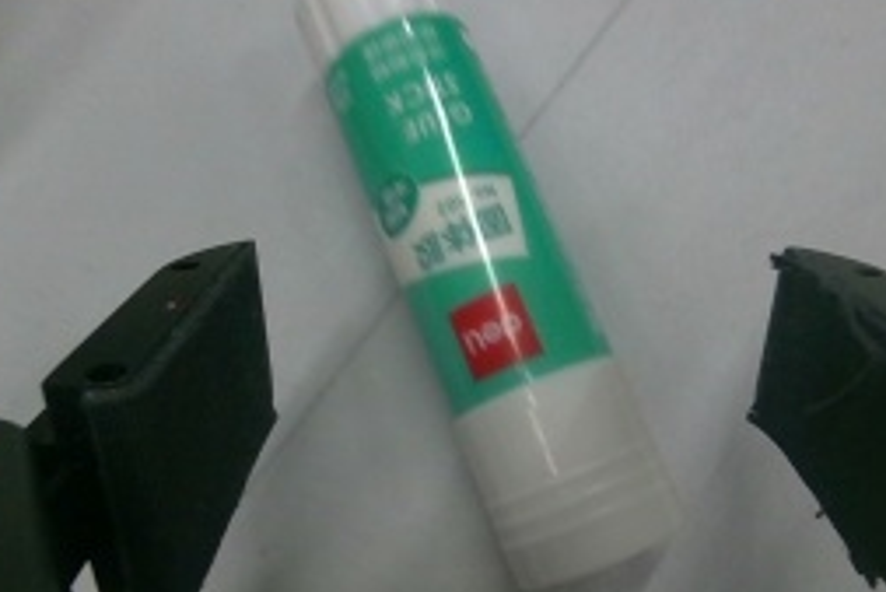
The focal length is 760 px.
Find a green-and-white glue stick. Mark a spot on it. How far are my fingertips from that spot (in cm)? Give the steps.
Where the fingertips would meet: at (499, 335), depth ≈ 10.8 cm
Green-and-white glue stick: at (485, 264), depth ≈ 10.4 cm
Forward = object depth − fingertip depth = 10.4 − 10.8 = -0.4 cm
Right of the fingertips ≈ -0.2 cm
Down from the fingertips ≈ -1.0 cm
Distance = √(forward² + right² + down²) = √((-0.4)² + (-0.2)² + (-1.0)²) = 1.1 cm
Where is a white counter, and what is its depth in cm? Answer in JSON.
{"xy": [863, 106], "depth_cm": 13.6}
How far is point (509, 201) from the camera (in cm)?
10.8
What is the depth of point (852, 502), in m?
0.091
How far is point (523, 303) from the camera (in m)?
0.104
